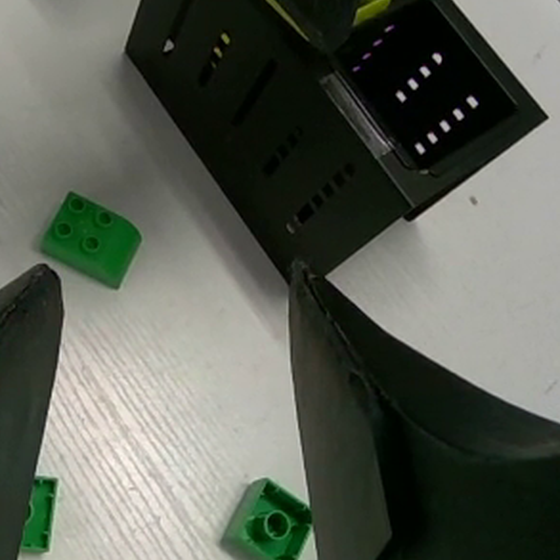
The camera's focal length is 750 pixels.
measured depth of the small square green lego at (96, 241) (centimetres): 39
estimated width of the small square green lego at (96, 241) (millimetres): 47
